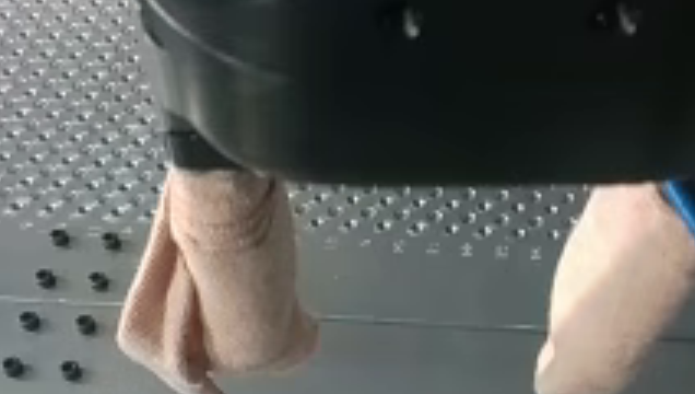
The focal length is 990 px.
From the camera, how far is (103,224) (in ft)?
1.94

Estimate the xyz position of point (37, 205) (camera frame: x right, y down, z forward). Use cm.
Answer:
(-18.5, 0.5, 60.3)

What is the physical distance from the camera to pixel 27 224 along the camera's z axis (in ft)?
1.94

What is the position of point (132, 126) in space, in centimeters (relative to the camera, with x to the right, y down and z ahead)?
(-13.8, -4.5, 65.0)

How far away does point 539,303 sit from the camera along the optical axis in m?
0.55

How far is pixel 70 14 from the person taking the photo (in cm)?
73.4

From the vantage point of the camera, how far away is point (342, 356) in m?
0.53

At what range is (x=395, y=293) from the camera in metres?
0.55

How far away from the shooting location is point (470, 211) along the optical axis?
23.49 inches

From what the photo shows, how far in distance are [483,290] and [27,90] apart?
0.34m

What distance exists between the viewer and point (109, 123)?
2.145 feet

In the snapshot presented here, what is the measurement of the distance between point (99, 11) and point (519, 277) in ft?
1.22

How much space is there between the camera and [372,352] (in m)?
0.53

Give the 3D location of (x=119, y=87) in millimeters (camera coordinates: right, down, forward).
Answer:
(-152, -73, 678)
